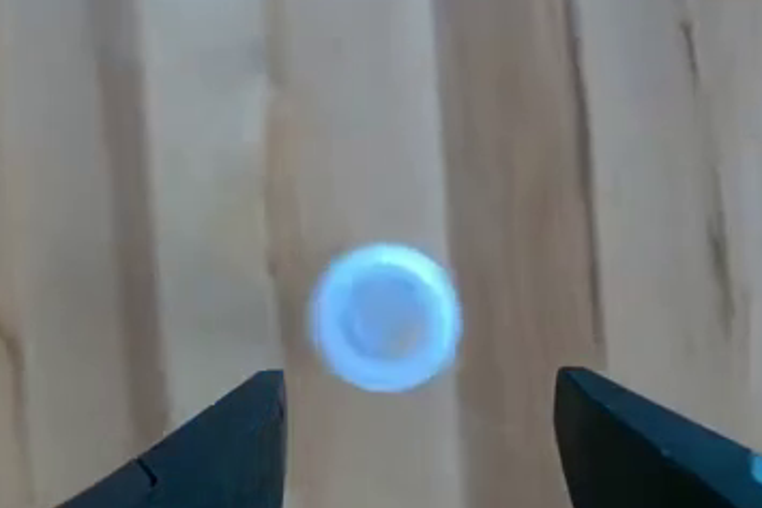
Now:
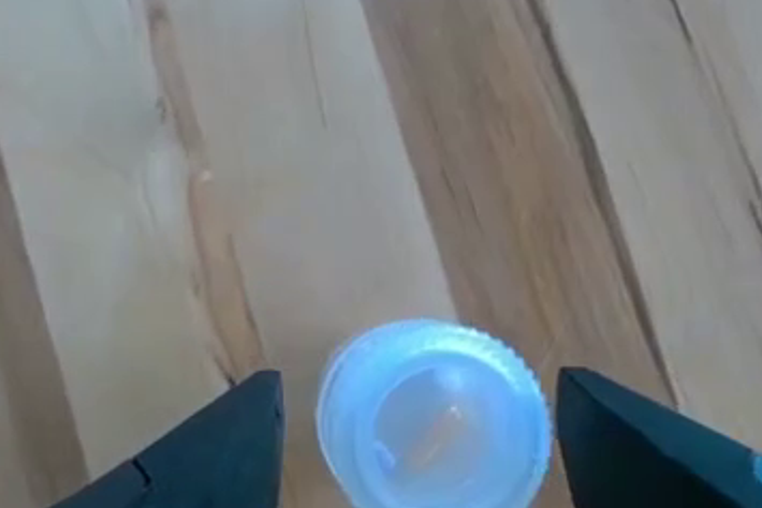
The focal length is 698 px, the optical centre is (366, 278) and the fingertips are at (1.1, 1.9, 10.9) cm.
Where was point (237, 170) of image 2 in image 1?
[309, 109]
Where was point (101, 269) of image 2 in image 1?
[199, 169]
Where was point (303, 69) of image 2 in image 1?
[374, 38]
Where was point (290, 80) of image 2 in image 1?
[363, 45]
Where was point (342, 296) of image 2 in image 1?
[367, 227]
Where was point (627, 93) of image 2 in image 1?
[630, 107]
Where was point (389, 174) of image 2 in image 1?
[422, 138]
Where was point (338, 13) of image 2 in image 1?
out of view
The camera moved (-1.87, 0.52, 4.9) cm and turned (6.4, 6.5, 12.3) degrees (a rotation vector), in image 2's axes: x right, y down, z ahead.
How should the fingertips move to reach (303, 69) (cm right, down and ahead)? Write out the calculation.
Same point in image 1: (374, 38)
Lens distortion: small
With the camera's turn undone = (374, 38) rotated by (-6.4, -6.5, -12.3) degrees = (254, 132)
Disparity in y = 132 - 69 = 63 px
Pixels from centre = 132 - 278 = -146 px
Depth = (focal length * move down - pixels from centre * move ahead) / disparity = (698 * 0.52 - (-146) * 4.9) / 63 = (362.96 - (-715.4)) / 63 = 1078.36 / 63 = 17.1 cm
Right of the camera = (x - centre x) * depth / focal length = (303 - 366) * 17.1 / 698 = -1.5 cm
Down from the camera = (y - centre y) * depth / focal length = (69 - 278) * 17.1 / 698 = -5.1 cm
From the fingertips = (right, down, depth) - fingertips = (-1.5, -5.1, 17.1) - (1.1, 1.9, 10.9) = (-2.6, -7.0, 6.2) cm
Would the fingertips close on that exact spot? no
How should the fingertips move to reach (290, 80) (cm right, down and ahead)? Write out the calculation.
Same point in image 1: (363, 45)
Lens distortion: small
With the camera's turn undone = (363, 45) rotated by (-6.4, -6.5, -12.3) degrees = (245, 141)
Disparity in y = 141 - 80 = 61 px
Pixels from centre = 141 - 278 = -137 px
Depth = (focal length * move down - pixels from centre * move ahead) / disparity = (698 * 0.52 - (-137) * 4.9) / 61 = (362.96 - (-671.3)) / 61 = 1034.26 / 61 = 17.0 cm
Right of the camera = (x - centre x) * depth / focal length = (290 - 366) * 17.0 / 698 = -1.9 cm
Down from the camera = (y - centre y) * depth / focal length = (80 - 278) * 17.0 / 698 = -4.8 cm
From the fingertips = (right, down, depth) - fingertips = (-1.9, -4.8, 17.0) - (1.1, 1.9, 10.9) = (-3.0, -6.7, 6.1) cm
Would the fingertips close on that exact spot? no
